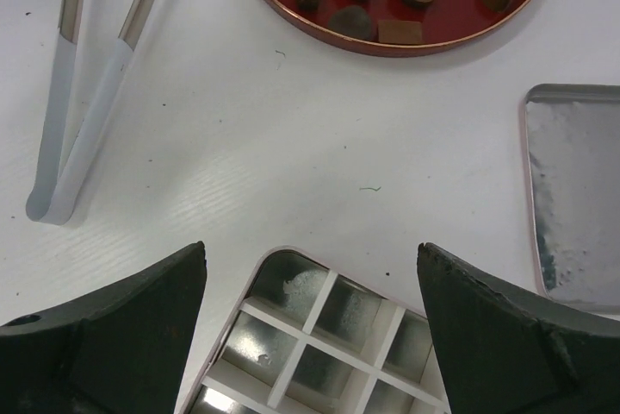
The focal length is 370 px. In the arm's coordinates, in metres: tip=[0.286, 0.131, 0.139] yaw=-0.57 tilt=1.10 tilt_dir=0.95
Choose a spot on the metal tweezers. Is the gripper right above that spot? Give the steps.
Metal tweezers: at (61, 172)
Going straight down, the gripper lands at: (297, 267)
Offset right in the image ≈ -0.178 m
Offset up in the image ≈ 0.070 m
Image right, in the arm's axes = (cos(yaw), sin(yaw)) = (cos(-0.57), sin(-0.57)) = (0.842, -0.540)
Image up, in the arm's axes = (-sin(yaw), cos(yaw)) = (0.540, 0.842)
Move = offset right × image right + offset up × image up = -0.178 × (0.842, -0.540) + 0.070 × (0.540, 0.842) = (-0.112, 0.155) m
Goal = tip + move = (0.286, 0.131) + (-0.112, 0.155) = (0.174, 0.286) m
Length of the move = √((-0.112)² + 0.155²) = 0.191 m
Lined up (within 0.02 m)? 0.191 ≥ 0.02, so no
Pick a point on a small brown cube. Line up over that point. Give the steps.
Small brown cube: at (400, 32)
Going straight down, the gripper lands at: (297, 267)
Offset right in the image ≈ 0.081 m
Offset up in the image ≈ 0.186 m
Image right, in the arm's axes = (cos(yaw), sin(yaw)) = (cos(-0.57), sin(-0.57)) = (0.842, -0.540)
Image up, in the arm's axes = (-sin(yaw), cos(yaw)) = (0.540, 0.842)
Move = offset right × image right + offset up × image up = 0.081 × (0.842, -0.540) + 0.186 × (0.540, 0.842) = (0.169, 0.113) m
Goal = tip + move = (0.286, 0.131) + (0.169, 0.113) = (0.455, 0.244) m
Length of the move = √(0.169² + 0.113²) = 0.203 m
Lined up to begin with (within 0.02 m)? 0.203 ≥ 0.02, so no
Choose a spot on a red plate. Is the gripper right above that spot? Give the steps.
Red plate: at (456, 21)
Going straight down, the gripper lands at: (297, 267)
Offset right in the image ≈ 0.135 m
Offset up in the image ≈ 0.210 m
Image right, in the arm's axes = (cos(yaw), sin(yaw)) = (cos(-0.57), sin(-0.57)) = (0.842, -0.540)
Image up, in the arm's axes = (-sin(yaw), cos(yaw)) = (0.540, 0.842)
Move = offset right × image right + offset up × image up = 0.135 × (0.842, -0.540) + 0.210 × (0.540, 0.842) = (0.227, 0.104) m
Goal = tip + move = (0.286, 0.131) + (0.227, 0.104) = (0.513, 0.235) m
Length of the move = √(0.227² + 0.104²) = 0.250 m
Lined up (within 0.02 m)? 0.250 ≥ 0.02, so no
